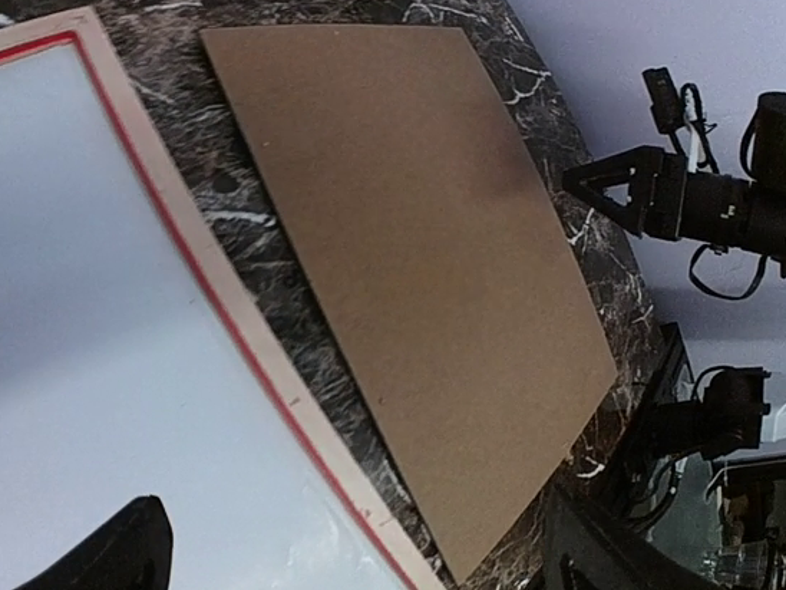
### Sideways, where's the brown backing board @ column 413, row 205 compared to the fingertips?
4.4 centimetres right.

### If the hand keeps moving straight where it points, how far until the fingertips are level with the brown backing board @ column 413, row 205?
About 27.4 centimetres.

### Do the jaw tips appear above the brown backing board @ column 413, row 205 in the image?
No.

